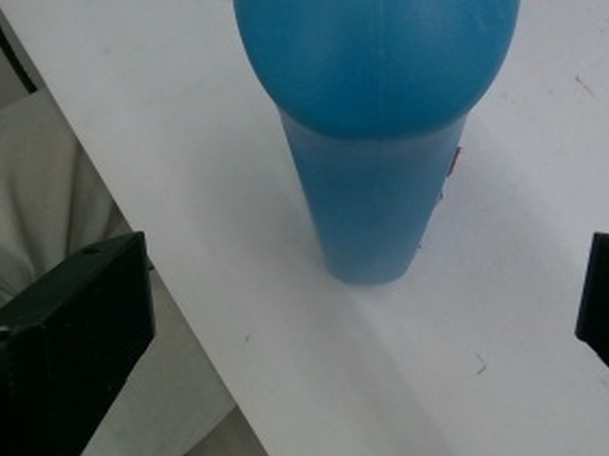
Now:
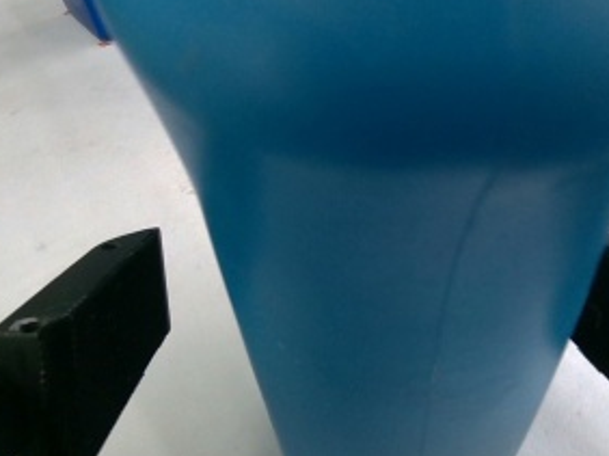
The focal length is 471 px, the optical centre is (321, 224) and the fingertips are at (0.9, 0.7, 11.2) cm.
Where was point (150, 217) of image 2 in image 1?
[195, 23]
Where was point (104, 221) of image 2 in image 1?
[157, 26]
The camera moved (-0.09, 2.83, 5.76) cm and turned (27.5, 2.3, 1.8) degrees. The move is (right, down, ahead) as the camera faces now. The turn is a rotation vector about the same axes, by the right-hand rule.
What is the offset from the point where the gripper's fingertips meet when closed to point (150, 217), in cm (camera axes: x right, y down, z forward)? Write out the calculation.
Same point in image 1: (195, 23)
Lens distortion: small
With the camera's turn undone = (195, 23) rotated by (-27.5, -2.3, -1.8) degrees = (182, 263)
Shift in y = 263 - 217 = 46 px
Pixels from centre = 263 - 224 = 39 px
Depth = (focal length * move down - pixels from centre * move ahead) / shift = (471 * 2.83 - 39 * 5.76) / 46 = (1332.93 - 224.64) / 46 = 1108.29 / 46 = 24.1 cm
Right of the camera = (x - centre x) * depth / focal length = (150 - 321) * 24.1 / 471 = -8.7 cm
Down from the camera = (y - centre y) * depth / focal length = (217 - 224) * 24.1 / 471 = -0.4 cm
From the fingertips = (right, down, depth) - fingertips = (-8.7, -0.4, 24.1) - (0.9, 0.7, 11.2) = (-9.6, -1.1, 12.9) cm
If I closed now, would that point be between the fingertips? no
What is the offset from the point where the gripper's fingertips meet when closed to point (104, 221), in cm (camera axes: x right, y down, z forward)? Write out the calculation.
Same point in image 1: (157, 26)
Lens distortion: small
With the camera's turn undone = (157, 26) rotated by (-27.5, -2.3, -1.8) degrees = (146, 267)
Shift in y = 267 - 221 = 46 px
Pixels from centre = 267 - 224 = 43 px
Depth = (focal length * move down - pixels from centre * move ahead) / shift = (471 * 2.83 - 43 * 5.76) / 46 = (1332.93 - 247.68) / 46 = 1085.25 / 46 = 23.6 cm
Right of the camera = (x - centre x) * depth / focal length = (104 - 321) * 23.6 / 471 = -10.9 cm
Down from the camera = (y - centre y) * depth / focal length = (221 - 224) * 23.6 / 471 = -0.2 cm
From the fingertips = (right, down, depth) - fingertips = (-10.9, -0.2, 23.6) - (0.9, 0.7, 11.2) = (-11.8, -0.9, 12.4) cm
If I closed now, would that point be between the fingertips? no
